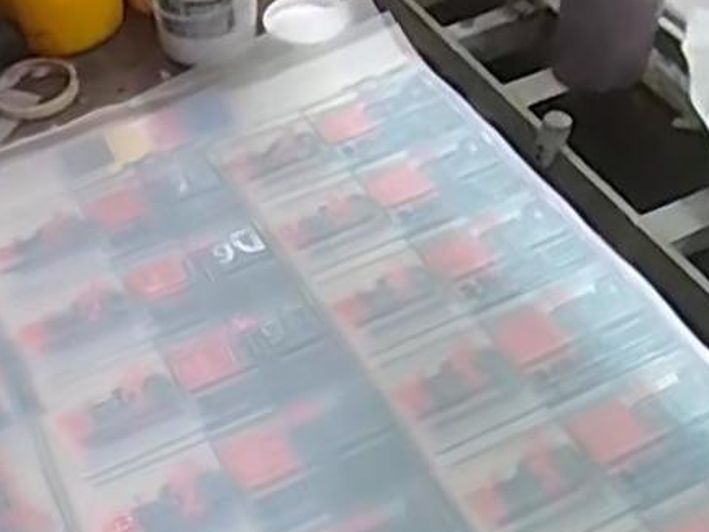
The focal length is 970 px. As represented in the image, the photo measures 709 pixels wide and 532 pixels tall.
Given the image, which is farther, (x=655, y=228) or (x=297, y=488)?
(x=655, y=228)

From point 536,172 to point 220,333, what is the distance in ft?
1.15

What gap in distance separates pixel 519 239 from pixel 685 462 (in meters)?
0.24

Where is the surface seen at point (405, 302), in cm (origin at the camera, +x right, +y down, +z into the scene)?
(4.1, 3.1, 83.0)

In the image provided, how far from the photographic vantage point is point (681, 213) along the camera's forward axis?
949mm

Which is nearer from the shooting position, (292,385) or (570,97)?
(292,385)

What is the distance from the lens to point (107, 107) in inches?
38.83

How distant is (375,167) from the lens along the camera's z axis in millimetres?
941

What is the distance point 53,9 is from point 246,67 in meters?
0.21

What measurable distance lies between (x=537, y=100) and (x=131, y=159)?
1.459 ft

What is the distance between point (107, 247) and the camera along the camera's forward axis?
0.85m

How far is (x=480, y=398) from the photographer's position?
30.24 inches

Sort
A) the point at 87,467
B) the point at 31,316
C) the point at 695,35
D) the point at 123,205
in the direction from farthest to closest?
the point at 695,35, the point at 123,205, the point at 31,316, the point at 87,467

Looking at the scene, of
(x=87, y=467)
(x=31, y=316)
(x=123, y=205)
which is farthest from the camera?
(x=123, y=205)

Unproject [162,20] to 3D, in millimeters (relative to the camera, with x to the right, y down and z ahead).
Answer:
(-199, -256, 999)

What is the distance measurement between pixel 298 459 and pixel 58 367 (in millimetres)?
211

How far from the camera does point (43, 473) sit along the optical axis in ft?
2.29

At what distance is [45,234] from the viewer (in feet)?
2.82

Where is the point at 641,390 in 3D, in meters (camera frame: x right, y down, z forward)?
(0.218, 0.097, 0.785)

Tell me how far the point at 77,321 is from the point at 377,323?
25.1cm

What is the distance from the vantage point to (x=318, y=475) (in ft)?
2.35

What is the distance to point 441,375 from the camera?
2.566 ft

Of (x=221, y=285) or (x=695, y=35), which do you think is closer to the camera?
(x=221, y=285)
